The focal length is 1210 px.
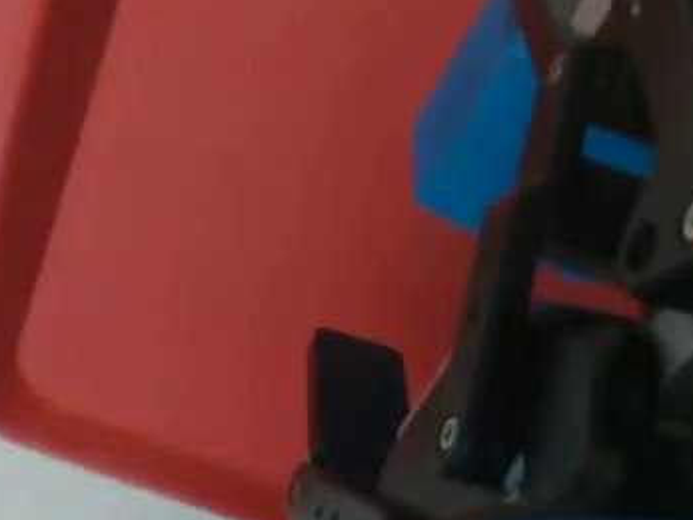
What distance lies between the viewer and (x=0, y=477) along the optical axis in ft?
1.36

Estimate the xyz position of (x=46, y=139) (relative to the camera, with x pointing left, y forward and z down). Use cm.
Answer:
(8.3, 33.5, -3.3)

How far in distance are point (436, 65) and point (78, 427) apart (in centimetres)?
16.8

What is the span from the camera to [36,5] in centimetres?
30.4

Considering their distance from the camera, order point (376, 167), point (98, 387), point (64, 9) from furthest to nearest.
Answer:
point (98, 387), point (376, 167), point (64, 9)

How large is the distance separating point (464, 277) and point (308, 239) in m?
0.05

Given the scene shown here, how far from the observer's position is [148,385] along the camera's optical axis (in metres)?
0.39

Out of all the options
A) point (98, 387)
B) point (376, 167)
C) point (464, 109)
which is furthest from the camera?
point (98, 387)

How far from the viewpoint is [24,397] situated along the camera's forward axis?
39.0 cm

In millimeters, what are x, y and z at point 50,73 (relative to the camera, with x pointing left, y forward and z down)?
(78, 320, -49)

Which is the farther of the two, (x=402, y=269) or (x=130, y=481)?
(x=130, y=481)

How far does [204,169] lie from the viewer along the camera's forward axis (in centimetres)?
34.8

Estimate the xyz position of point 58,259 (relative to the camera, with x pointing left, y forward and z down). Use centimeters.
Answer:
(8.7, 36.6, 0.0)

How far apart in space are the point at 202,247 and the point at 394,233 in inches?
2.26

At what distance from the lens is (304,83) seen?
0.33 metres

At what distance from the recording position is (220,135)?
34.2cm

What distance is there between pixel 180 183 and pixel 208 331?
0.170ft

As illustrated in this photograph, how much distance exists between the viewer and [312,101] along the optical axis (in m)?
0.34

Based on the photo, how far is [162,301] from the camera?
0.37m

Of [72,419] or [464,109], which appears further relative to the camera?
[72,419]

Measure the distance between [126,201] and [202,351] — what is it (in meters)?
0.06

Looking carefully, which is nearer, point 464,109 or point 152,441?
point 464,109

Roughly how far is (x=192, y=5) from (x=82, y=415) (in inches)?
5.73
